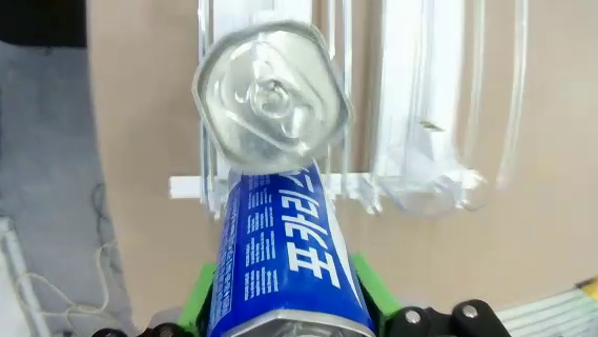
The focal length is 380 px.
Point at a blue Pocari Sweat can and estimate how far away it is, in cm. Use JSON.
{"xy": [291, 328], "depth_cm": 9.2}
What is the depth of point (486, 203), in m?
0.311
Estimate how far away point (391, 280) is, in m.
0.329
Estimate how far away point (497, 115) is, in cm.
28.3
